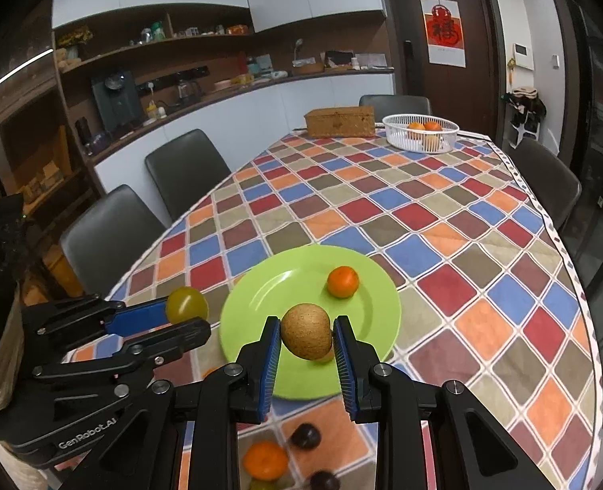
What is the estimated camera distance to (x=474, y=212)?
0.39m

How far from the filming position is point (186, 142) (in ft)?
3.31

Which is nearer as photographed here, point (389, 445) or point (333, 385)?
point (389, 445)

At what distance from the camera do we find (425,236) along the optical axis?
1.211 feet

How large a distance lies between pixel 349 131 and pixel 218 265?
68.4cm

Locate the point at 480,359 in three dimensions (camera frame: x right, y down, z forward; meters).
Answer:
(0.201, 0.126, 0.199)

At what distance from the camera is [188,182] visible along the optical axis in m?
1.01

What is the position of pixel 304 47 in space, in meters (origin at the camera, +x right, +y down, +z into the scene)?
(0.012, -1.707, 1.627)

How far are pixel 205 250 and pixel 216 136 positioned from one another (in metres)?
1.05

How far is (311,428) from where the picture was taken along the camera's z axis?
6.95 inches

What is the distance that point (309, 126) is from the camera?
85.7 centimetres

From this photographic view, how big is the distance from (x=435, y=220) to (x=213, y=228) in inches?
17.49

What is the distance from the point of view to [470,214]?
39.0 cm

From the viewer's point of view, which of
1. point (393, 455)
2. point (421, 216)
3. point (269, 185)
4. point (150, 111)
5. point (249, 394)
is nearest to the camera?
point (393, 455)

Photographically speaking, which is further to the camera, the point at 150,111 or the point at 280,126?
the point at 280,126

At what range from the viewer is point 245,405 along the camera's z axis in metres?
0.06

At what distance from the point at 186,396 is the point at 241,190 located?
0.61 m

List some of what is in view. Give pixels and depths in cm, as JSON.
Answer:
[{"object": "brown kiwi", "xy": [306, 331], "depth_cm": 10.7}]
